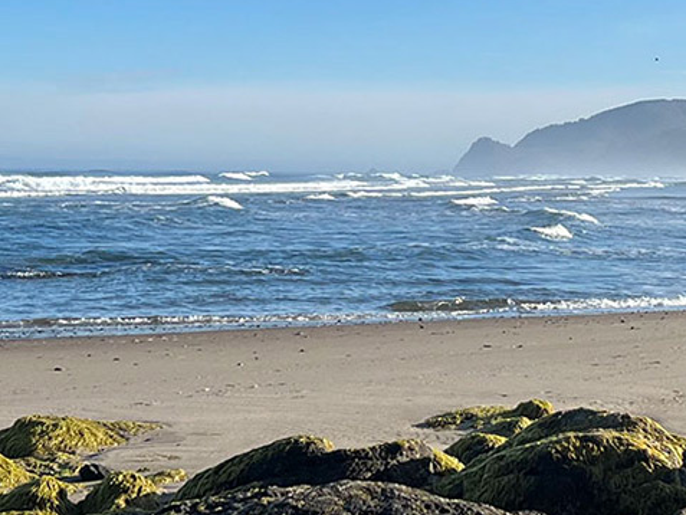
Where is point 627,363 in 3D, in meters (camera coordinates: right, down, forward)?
(2.62, 0.98, 11.64)

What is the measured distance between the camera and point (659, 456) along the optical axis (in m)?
5.46

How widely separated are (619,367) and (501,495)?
6.29 meters

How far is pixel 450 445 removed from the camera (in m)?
8.23

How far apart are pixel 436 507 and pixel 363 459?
7.79ft

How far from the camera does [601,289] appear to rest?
2019 centimetres

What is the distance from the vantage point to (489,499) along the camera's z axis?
212 inches

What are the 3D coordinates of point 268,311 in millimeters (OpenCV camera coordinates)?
(-984, 755, 18399)

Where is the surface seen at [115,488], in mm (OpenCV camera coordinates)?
(-1133, 1188, 6922)

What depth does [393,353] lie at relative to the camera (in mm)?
13133

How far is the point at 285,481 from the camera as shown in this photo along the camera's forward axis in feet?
18.8

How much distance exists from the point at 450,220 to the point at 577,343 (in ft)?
93.1

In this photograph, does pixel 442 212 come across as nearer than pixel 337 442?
No

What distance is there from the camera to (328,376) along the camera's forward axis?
1173 centimetres

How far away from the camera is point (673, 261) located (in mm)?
25795

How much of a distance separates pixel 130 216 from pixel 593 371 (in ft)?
109

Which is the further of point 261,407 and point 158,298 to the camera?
point 158,298

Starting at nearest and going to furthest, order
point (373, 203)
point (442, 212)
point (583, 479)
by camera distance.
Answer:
point (583, 479), point (442, 212), point (373, 203)

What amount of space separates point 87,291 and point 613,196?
5259 cm

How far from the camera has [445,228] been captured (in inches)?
1469

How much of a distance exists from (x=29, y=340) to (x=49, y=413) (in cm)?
520

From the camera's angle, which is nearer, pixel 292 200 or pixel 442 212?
pixel 442 212

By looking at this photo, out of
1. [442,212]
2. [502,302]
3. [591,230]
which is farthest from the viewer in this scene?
[442,212]
